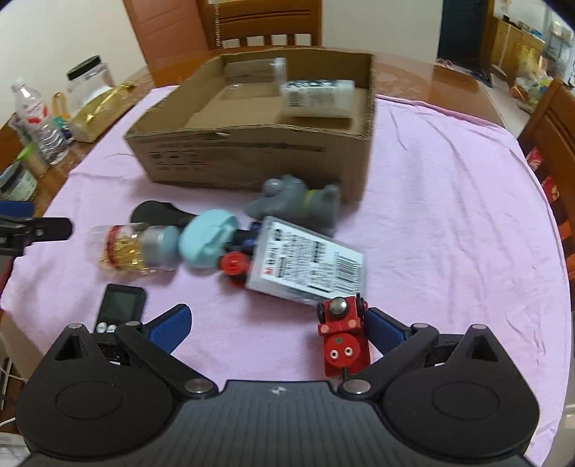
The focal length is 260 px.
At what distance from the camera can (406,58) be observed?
451 mm

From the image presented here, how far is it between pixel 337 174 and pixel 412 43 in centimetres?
201.5

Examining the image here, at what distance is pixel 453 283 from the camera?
187 millimetres

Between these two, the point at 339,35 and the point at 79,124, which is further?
the point at 339,35

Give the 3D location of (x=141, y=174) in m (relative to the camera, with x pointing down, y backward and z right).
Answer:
(-0.095, -0.311, -0.179)

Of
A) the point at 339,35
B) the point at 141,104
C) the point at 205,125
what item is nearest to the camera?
the point at 205,125

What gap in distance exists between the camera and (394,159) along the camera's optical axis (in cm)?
26.9

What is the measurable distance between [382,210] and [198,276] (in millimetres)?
178

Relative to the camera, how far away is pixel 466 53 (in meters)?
2.176

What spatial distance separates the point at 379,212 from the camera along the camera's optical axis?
235mm

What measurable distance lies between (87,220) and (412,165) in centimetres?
40.4

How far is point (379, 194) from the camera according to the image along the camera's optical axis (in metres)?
0.246

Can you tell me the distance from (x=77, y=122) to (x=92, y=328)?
416mm

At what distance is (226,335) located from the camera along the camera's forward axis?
7.65 inches

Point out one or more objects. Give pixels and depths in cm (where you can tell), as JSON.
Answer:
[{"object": "open cardboard box", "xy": [234, 162], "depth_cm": 23.4}, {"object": "flat clear box", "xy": [309, 266]}, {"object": "grey toy", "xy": [295, 201], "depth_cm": 20.0}, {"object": "red toy train", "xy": [343, 338], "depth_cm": 13.5}, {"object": "black remote", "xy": [120, 309], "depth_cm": 20.7}, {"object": "capsule bottle", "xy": [137, 248], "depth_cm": 20.2}]

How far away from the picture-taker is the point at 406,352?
6.9 cm

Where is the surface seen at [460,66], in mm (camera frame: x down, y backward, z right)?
(-2205, -2139, 2234)

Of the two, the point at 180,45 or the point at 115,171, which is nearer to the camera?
the point at 115,171
